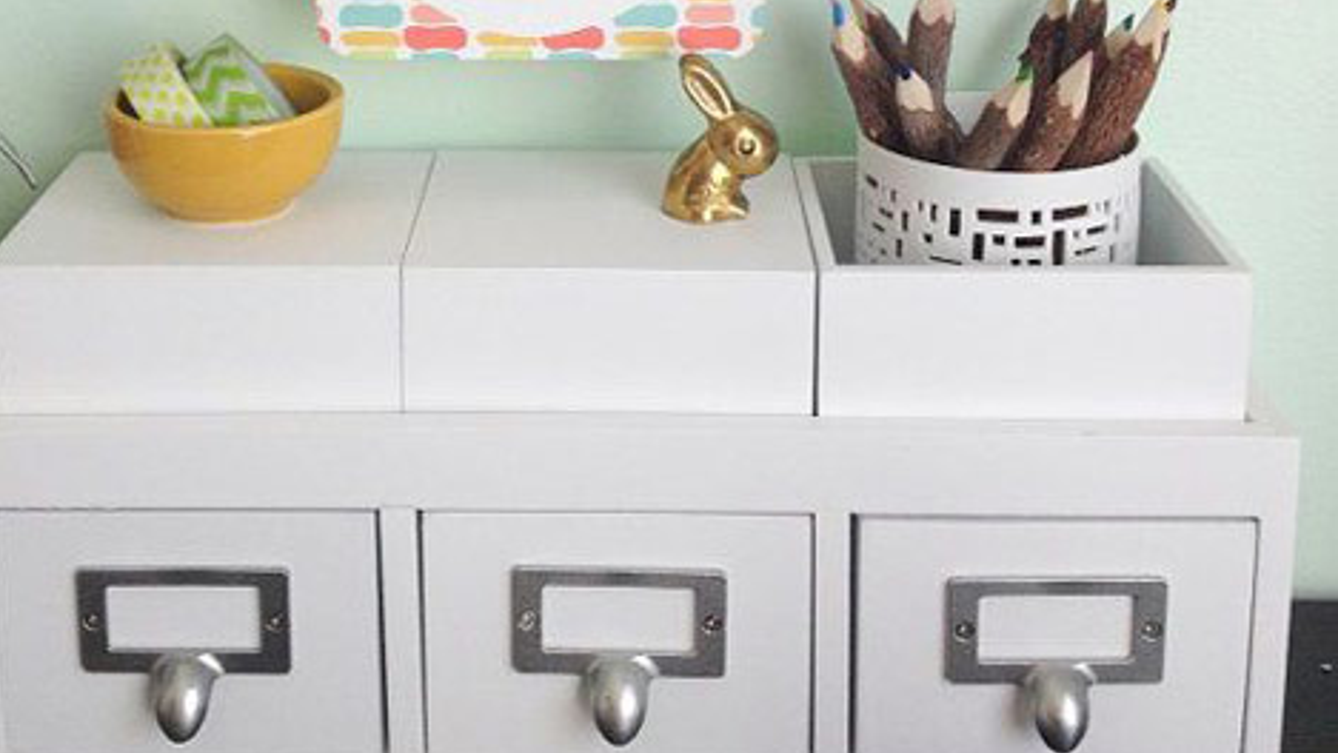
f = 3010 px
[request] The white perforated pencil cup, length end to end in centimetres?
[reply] 7.5 cm.
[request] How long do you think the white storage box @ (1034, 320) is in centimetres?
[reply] It's 11.0 cm long.
